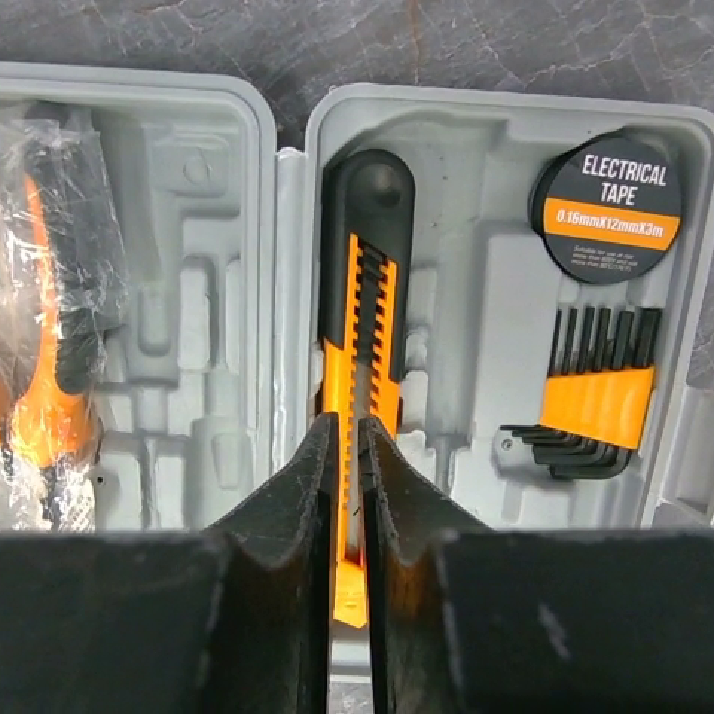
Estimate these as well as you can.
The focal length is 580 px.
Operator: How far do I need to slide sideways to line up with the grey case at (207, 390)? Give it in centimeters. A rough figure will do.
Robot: 5 centimeters to the left or so.
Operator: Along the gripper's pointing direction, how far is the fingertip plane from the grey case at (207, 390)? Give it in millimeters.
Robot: Approximately 34 millimeters.
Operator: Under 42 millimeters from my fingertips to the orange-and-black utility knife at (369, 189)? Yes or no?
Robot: No
